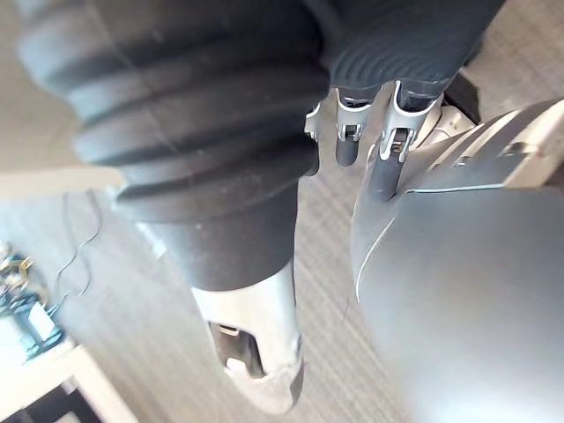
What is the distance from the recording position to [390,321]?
12.3cm

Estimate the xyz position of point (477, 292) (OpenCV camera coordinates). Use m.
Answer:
(0.063, 0.022, 0.084)

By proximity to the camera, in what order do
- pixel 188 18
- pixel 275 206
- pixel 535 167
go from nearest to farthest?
pixel 188 18 < pixel 275 206 < pixel 535 167

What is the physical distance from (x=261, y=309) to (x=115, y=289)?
1.095 meters

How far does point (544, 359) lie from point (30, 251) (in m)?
1.541

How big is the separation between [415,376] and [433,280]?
36 millimetres

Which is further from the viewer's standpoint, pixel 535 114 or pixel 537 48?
pixel 537 48

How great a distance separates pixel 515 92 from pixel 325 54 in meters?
0.560

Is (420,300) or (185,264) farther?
(420,300)

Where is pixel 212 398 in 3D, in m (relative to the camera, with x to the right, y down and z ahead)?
(-0.221, 0.626, 0.941)

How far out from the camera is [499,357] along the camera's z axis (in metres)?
0.068

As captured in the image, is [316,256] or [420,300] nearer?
[420,300]

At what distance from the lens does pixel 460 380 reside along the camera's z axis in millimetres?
76

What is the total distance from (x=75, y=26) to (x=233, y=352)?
0.256ft

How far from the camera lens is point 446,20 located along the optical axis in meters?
0.068

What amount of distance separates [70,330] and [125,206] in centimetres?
150.4

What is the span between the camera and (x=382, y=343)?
0.128 metres

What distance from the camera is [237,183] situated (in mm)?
57

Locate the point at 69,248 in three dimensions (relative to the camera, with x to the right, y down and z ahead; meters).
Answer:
(-0.784, 0.100, 1.012)

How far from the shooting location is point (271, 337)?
0.252 feet

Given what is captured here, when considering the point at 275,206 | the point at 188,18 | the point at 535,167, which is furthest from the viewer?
the point at 535,167

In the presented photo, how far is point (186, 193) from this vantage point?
0.183ft

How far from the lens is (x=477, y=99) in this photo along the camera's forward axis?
17.90 inches
